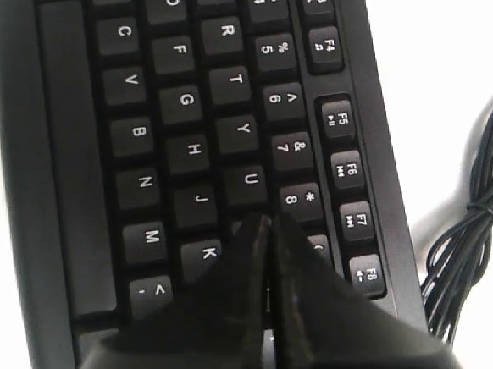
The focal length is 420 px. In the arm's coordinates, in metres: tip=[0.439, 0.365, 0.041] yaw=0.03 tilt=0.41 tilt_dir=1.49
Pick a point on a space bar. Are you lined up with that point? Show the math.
Space bar: at (72, 117)
Spot straight below the gripper: (263, 246)
Error right in the image ≈ -0.070 m
Error up in the image ≈ 0.045 m
Image right, in the arm's axes = (cos(yaw), sin(yaw)) = (cos(0.03), sin(0.03)) = (1.000, 0.030)
Image up, in the arm's axes = (-sin(yaw), cos(yaw)) = (-0.030, 1.000)
Move = error right × image right + error up × image up = -0.070 × (1.000, 0.030) + 0.045 × (-0.030, 1.000) = (-0.071, 0.043) m
New position = tip + move = (0.439, 0.365) + (-0.071, 0.043) = (0.368, 0.408) m
Distance to move = √((-0.071)² + 0.043²) = 0.083 m
Lined up (within 0.02 m)? 0.083 ≥ 0.02, so no
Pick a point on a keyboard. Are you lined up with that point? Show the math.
Keyboard: at (179, 98)
Spot straight below the gripper: (263, 246)
Error right in the image ≈ -0.031 m
Error up in the image ≈ 0.054 m
Image right, in the arm's axes = (cos(yaw), sin(yaw)) = (cos(0.03), sin(0.03)) = (1.000, 0.030)
Image up, in the arm's axes = (-sin(yaw), cos(yaw)) = (-0.030, 1.000)
Move = error right × image right + error up × image up = -0.031 × (1.000, 0.030) + 0.054 × (-0.030, 1.000) = (-0.033, 0.053) m
New position = tip + move = (0.439, 0.365) + (-0.033, 0.053) = (0.406, 0.418) m
Distance to move = √((-0.033)² + 0.053²) = 0.062 m
Lined up (within 0.02 m)? 0.062 ≥ 0.02, so no
